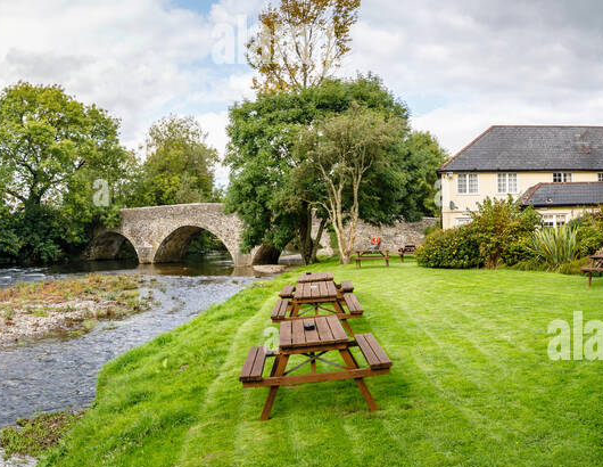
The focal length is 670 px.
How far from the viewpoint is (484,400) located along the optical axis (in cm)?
745

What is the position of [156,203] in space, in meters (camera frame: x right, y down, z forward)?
(-14.15, -3.16, 64.96)

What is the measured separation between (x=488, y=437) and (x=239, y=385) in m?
3.59

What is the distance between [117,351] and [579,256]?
12.3 m

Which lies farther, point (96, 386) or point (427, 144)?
point (427, 144)

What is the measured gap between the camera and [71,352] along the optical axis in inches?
644

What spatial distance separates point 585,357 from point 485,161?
119ft

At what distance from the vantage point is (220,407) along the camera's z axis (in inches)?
323

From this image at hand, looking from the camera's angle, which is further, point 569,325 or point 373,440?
point 569,325

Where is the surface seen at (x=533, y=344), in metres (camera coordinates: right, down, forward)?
(3.17, 1.44, 9.92)

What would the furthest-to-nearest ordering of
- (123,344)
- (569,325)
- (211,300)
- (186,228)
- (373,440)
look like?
(186,228) → (211,300) → (123,344) → (569,325) → (373,440)

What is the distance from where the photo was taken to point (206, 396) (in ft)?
28.9

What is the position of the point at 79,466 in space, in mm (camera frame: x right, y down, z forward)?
(-2376, 2381, 7626)

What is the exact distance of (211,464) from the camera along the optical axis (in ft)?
21.1

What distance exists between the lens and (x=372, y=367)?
738cm

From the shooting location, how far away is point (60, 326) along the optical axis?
20.3 meters

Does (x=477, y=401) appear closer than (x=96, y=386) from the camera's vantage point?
Yes

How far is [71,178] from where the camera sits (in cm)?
5063

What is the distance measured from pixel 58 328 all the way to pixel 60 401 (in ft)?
27.8

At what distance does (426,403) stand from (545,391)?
1289 mm

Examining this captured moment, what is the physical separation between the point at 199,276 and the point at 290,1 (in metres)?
16.1

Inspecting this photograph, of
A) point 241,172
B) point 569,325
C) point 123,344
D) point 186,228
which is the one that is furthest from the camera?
point 186,228

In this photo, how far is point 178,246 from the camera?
50.9 meters
